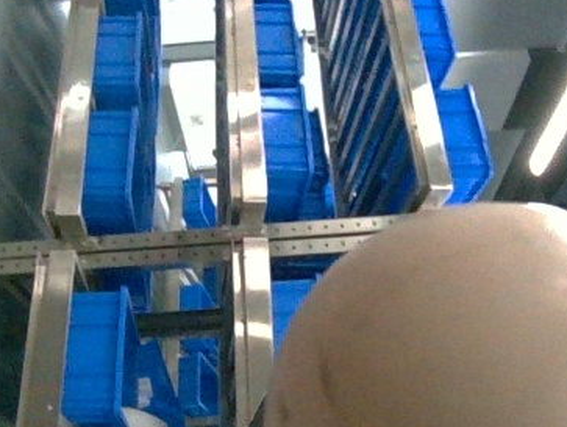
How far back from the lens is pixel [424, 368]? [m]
Maybe 0.061 m.
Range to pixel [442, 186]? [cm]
It's roughly 172.9 cm from the lens.
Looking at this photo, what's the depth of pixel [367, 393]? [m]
Roughly 0.062 m from the viewpoint.
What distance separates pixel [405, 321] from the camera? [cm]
I'd estimate 6.4 cm.
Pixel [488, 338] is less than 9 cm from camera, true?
Yes.
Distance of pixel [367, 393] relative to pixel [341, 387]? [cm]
Straight line: 0.3 cm.
